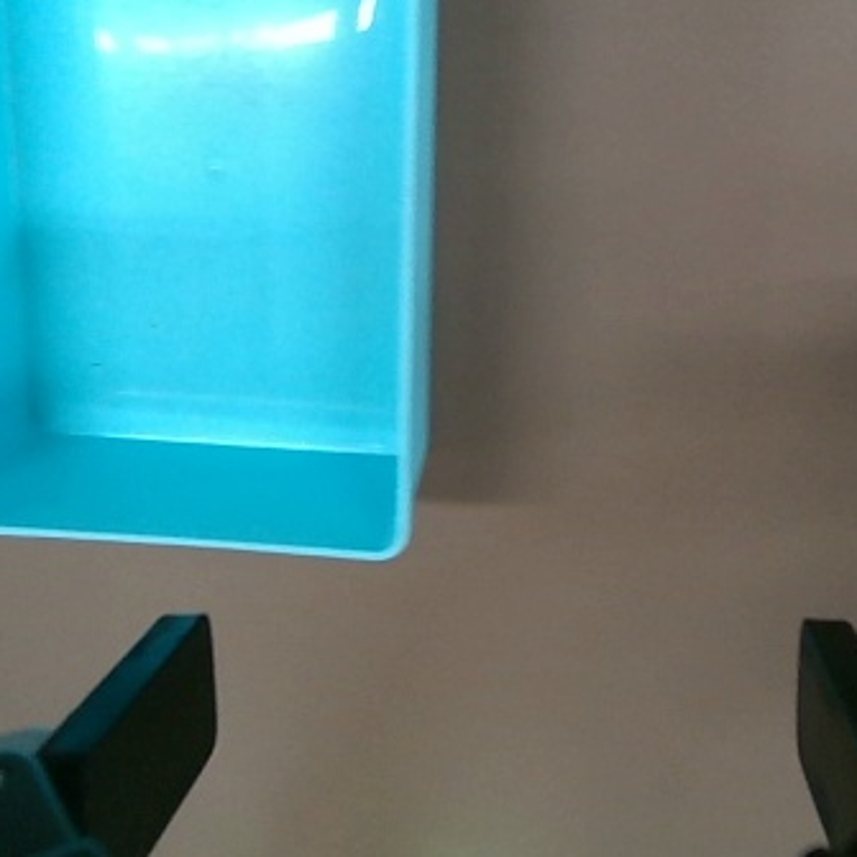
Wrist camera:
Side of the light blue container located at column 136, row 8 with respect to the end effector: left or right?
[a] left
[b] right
a
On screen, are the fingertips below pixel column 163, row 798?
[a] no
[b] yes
a
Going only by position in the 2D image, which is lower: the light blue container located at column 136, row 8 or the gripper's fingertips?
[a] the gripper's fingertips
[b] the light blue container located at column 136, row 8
a
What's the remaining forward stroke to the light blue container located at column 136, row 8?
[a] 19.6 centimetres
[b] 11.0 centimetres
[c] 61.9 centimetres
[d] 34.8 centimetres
d
